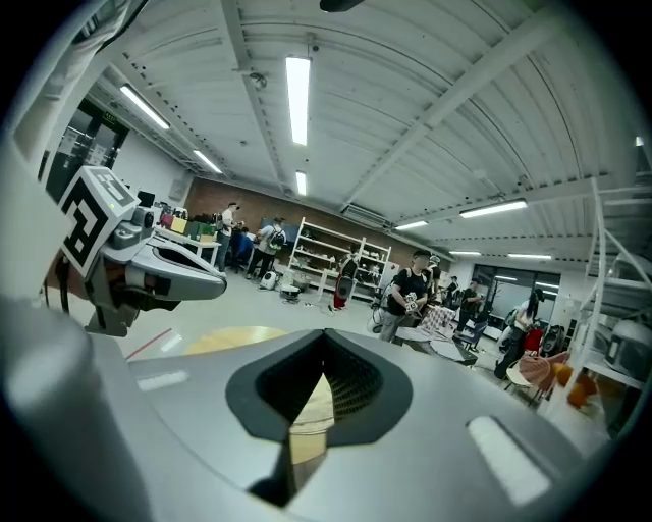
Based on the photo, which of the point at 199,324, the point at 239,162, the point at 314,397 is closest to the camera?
the point at 314,397

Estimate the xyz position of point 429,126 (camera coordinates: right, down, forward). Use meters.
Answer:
(1.062, -1.319, 1.144)

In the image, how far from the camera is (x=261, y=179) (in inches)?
169.49

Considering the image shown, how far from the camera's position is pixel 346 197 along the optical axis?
4255 mm

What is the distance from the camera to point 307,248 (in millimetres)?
4854

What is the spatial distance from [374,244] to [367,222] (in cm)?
83.6

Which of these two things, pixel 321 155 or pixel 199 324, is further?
pixel 321 155

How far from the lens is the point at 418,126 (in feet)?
4.108

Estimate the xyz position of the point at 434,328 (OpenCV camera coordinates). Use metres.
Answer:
(2.053, 1.427, 2.425)

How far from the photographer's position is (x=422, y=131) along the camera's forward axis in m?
1.237

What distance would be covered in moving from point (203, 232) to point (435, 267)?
396.2 cm

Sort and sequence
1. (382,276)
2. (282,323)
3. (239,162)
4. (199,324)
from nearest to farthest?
(199,324), (282,323), (239,162), (382,276)

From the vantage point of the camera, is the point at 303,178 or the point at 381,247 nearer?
the point at 303,178

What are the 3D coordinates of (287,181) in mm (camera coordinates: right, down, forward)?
(-1154, -2130, 4237)

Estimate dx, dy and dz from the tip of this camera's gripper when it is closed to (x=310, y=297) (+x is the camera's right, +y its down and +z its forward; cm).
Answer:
(-41.5, 103.4, 368.9)

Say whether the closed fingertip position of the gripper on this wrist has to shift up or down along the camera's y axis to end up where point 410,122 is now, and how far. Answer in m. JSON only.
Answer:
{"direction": "up", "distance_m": 1.639}

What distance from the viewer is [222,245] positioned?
3015mm

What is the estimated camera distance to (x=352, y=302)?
4.591 meters

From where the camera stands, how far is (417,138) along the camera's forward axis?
1.367 metres

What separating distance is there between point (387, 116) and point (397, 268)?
4639 mm

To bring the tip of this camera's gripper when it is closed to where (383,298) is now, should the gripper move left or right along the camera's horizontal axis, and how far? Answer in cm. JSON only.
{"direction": "right", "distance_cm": 72.2}

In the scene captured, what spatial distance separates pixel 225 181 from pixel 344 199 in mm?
4134

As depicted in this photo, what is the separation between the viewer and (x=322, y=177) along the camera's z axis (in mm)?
3542

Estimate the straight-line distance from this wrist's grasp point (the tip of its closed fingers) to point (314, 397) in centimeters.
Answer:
47.2

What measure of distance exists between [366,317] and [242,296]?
9.073 feet

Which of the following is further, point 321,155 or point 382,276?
point 382,276

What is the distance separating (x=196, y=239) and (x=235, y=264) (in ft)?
6.560
